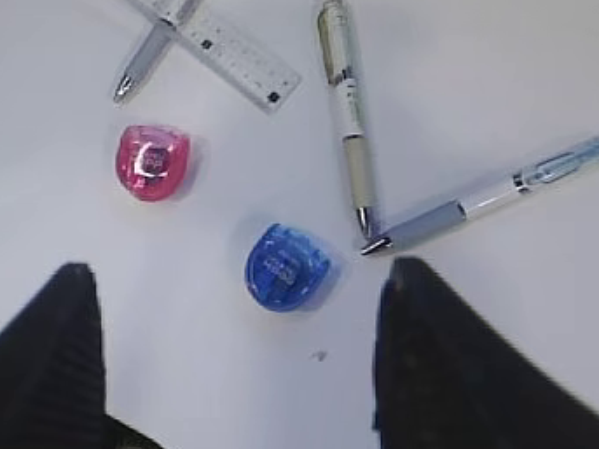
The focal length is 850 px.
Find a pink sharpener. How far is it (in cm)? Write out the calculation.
Position in the image: (154, 161)
Edges: (115, 161), (190, 166)
Span in pixels = √((190 − 115)² + (166 − 161)²) = 75 px
Physical span ≈ 4.1 cm
Distance = focal length × physical span ÷ span in pixels = 850 × 4.1 ÷ 75 = 46.5 cm
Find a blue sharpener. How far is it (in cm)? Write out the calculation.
Position in the image: (290, 266)
Edges: (254, 298), (311, 241)
Span in pixels = √((311 − 254)² + (298 − 241)²) = 81 px
Physical span ≈ 4.1 cm
Distance = focal length × physical span ÷ span in pixels = 850 × 4.1 ÷ 81 = 43.0 cm
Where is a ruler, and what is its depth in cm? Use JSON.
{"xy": [240, 56], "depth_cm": 49.2}
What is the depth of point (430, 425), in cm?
9.4
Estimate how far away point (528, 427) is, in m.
0.08
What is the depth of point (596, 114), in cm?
45.4
